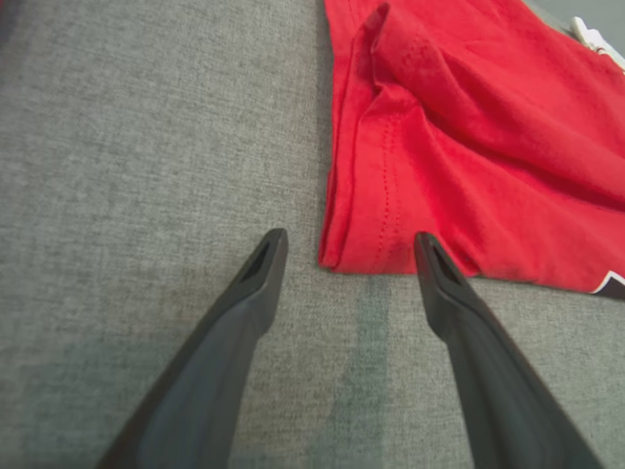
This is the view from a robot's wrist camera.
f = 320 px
Q: Now determine: the spot at (601, 172) or the spot at (201, 203), which is farther from the camera?
1. the spot at (201, 203)
2. the spot at (601, 172)
A: 2
Q: How far away does the spot at (46, 90) sit from the point where this was shot?
1. 3.8 in
2. 1.8 in
A: 1
Q: Which of the spot at (71, 50) or the spot at (101, 434) is the shorter distance from the camera?
1. the spot at (101, 434)
2. the spot at (71, 50)
A: 1
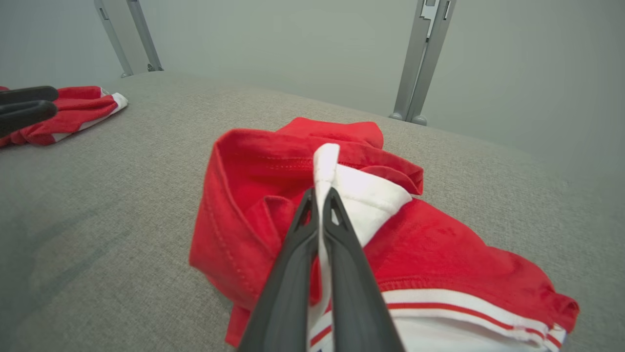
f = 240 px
Q: Now determine: the spot at (524, 132) or the spot at (211, 314), which is farther from the camera?
1. the spot at (211, 314)
2. the spot at (524, 132)
A: 2
Q: How far away does the spot at (58, 198) sit from the point where this was shot?
1. 9.1 in
2. 3.3 in
3. 5.5 in
4. 15.0 in
A: 1
Q: Which of the spot at (508, 223) or the spot at (65, 126) is the shorter distance from the camera?
1. the spot at (65, 126)
2. the spot at (508, 223)
A: 2
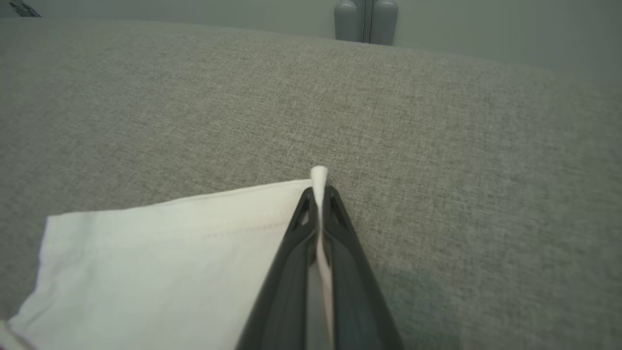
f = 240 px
Q: How far away does the spot at (60, 196) sit from the point where this was shot?
1. 4.0 in
2. 6.0 in
A: 1
Q: Which of the spot at (140, 43) or the spot at (578, 150) is the shorter distance from the camera?
1. the spot at (578, 150)
2. the spot at (140, 43)
A: 1
